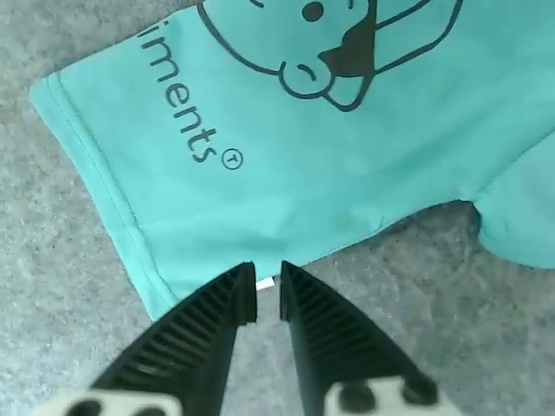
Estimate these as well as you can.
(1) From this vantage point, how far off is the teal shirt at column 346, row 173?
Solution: 0.215 metres
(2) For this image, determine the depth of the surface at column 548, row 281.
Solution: 0.222 metres
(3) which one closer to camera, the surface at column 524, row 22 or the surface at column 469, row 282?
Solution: the surface at column 524, row 22
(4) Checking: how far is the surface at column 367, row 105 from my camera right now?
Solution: 0.207 metres
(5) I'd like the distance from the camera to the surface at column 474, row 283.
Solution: 0.225 metres
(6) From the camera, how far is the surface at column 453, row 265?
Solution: 0.223 metres
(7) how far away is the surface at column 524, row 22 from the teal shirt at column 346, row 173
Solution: 0.114 metres
